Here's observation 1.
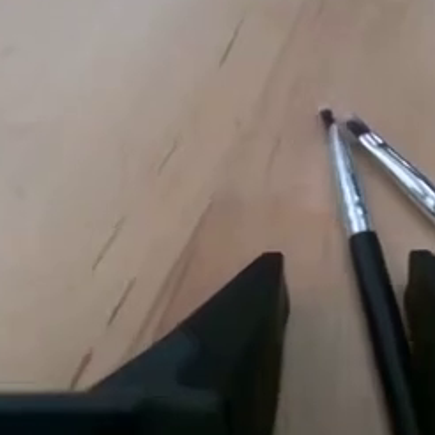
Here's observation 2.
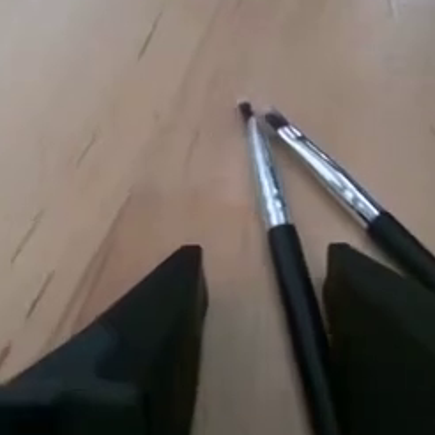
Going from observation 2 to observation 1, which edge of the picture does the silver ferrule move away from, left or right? left
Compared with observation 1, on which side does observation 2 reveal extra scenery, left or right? right
